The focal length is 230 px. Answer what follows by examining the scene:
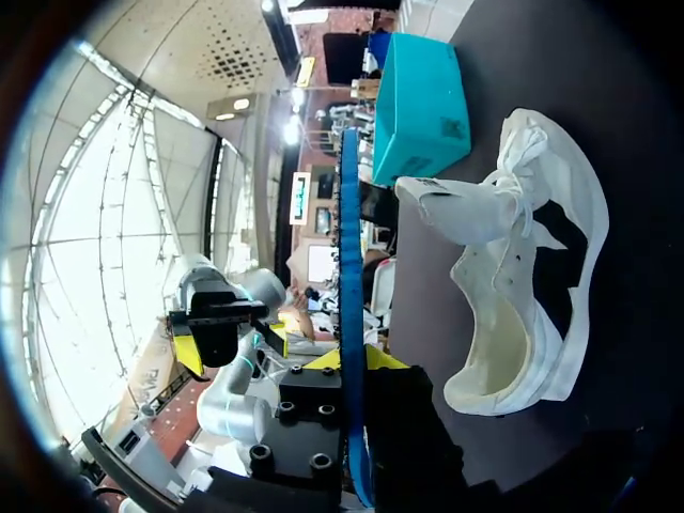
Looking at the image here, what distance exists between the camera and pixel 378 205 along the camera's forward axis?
1879mm

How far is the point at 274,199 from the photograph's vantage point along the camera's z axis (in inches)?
271.47

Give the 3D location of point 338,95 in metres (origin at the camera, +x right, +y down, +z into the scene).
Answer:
(-0.540, -4.853, 5.206)

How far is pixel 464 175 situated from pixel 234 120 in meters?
7.256

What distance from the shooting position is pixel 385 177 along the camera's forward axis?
0.582 metres

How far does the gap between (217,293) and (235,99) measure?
733.0cm

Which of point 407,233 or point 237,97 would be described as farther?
point 237,97

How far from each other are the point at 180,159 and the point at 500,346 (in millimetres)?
6747

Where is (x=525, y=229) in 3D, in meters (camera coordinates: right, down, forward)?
(0.112, -0.022, 0.118)

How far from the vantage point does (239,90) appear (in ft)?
14.622

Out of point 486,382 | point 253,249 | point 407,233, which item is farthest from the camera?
point 253,249

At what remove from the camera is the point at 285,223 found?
727.5 centimetres

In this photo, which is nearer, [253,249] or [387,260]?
[387,260]

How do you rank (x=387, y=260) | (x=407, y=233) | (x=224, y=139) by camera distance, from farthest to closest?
1. (x=224, y=139)
2. (x=387, y=260)
3. (x=407, y=233)

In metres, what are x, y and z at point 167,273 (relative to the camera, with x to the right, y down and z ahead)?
(-4.758, 0.255, 4.166)

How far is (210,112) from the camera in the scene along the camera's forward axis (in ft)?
14.706

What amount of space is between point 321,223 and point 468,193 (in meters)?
7.106

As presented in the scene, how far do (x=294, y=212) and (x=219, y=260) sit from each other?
2.883m

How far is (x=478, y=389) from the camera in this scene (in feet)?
0.486

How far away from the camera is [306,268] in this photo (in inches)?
287.05

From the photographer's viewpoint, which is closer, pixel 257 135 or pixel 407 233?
pixel 407 233

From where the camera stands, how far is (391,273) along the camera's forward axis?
4.821ft

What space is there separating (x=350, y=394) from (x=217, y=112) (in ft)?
24.828
